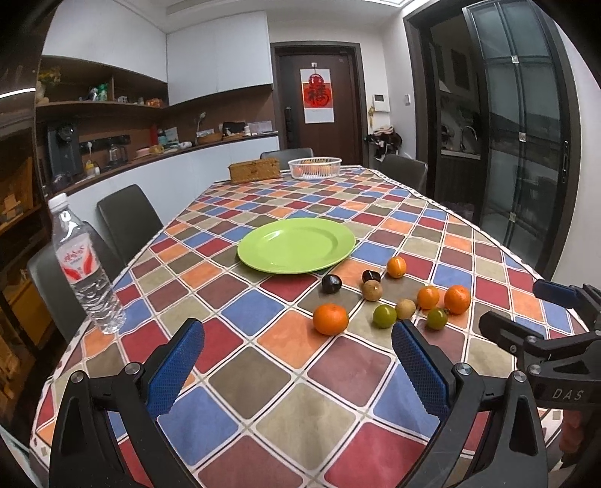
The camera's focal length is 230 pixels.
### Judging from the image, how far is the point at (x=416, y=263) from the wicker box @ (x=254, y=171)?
92.9 cm

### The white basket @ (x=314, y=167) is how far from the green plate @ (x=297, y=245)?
64.9 cm

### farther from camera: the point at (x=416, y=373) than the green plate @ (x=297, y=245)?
No

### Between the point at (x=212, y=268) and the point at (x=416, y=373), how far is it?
38.9 cm

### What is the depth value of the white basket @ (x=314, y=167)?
97.6 cm

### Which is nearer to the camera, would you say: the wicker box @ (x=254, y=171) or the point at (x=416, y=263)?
The point at (x=416, y=263)

